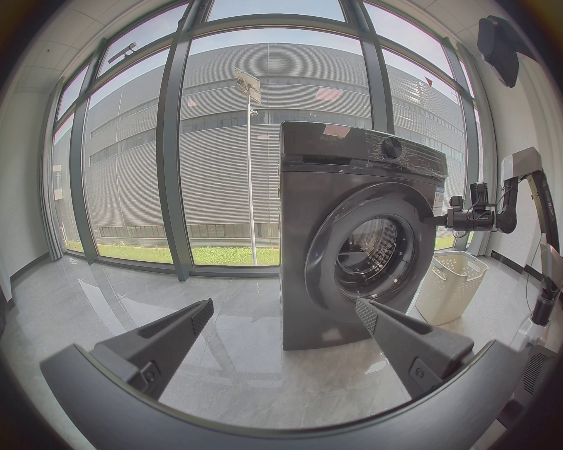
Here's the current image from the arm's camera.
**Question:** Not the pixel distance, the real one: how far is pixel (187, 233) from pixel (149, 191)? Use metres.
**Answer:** roughly 0.457 m

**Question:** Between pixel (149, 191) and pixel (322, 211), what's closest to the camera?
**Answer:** pixel (322, 211)

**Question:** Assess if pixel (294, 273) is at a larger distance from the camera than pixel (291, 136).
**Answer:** yes

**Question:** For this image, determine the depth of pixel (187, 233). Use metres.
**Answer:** roughly 1.039 m

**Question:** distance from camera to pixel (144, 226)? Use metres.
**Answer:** roughly 1.007 m

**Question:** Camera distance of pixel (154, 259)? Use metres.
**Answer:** roughly 1.096 m

